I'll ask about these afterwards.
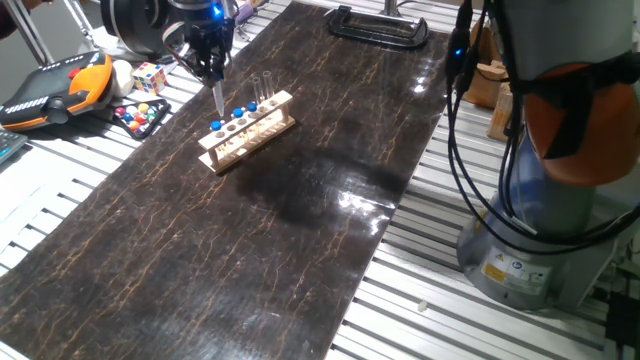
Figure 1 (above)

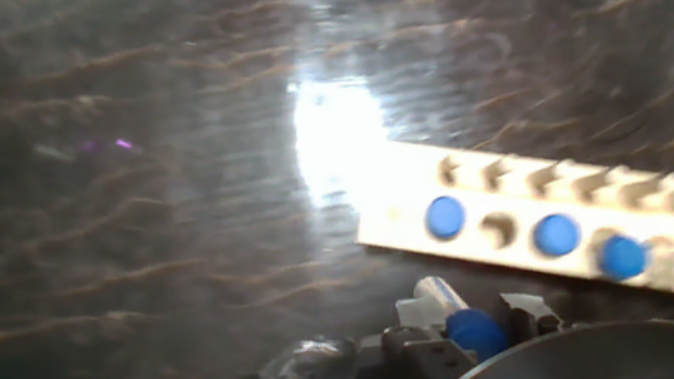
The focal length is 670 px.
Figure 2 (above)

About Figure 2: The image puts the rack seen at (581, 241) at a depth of 0.35 m.
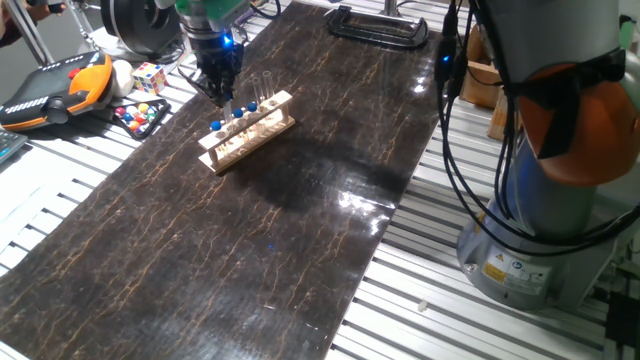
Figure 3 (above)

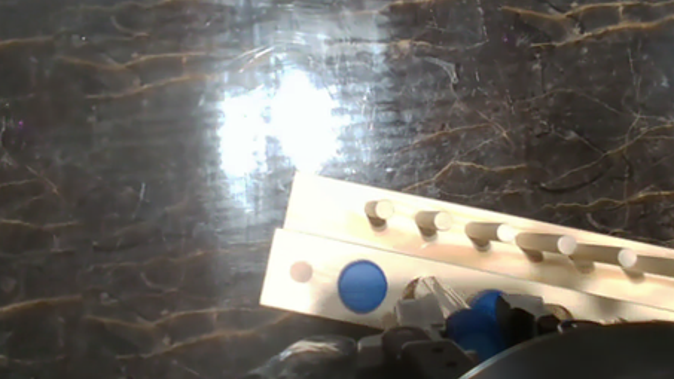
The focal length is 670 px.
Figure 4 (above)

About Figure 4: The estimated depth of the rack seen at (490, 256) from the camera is 0.38 m.
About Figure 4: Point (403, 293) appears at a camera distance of 0.30 m.
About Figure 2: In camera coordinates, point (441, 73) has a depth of 0.45 m.
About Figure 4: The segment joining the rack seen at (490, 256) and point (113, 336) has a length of 0.22 m.
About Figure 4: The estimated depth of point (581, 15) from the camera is 0.39 m.
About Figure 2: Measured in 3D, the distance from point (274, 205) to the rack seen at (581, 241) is 0.20 m.
